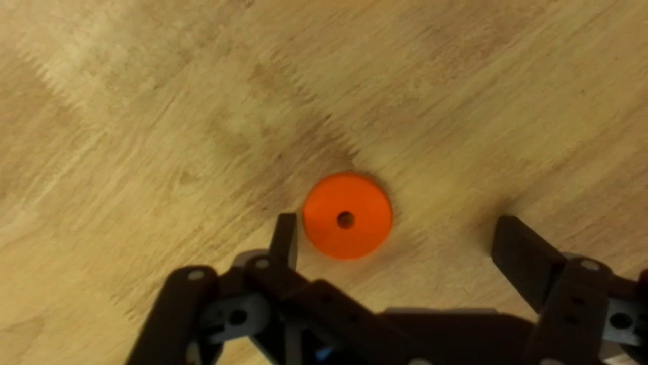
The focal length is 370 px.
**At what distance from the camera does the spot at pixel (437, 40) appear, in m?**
Approx. 0.146 m

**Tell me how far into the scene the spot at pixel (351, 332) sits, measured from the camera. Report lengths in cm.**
Approx. 8.0 cm

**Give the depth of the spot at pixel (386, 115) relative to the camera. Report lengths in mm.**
Approx. 153 mm

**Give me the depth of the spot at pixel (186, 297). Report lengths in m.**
Approx. 0.097 m

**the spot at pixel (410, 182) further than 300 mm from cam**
No

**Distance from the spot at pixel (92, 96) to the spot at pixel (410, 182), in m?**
Approx. 0.139 m

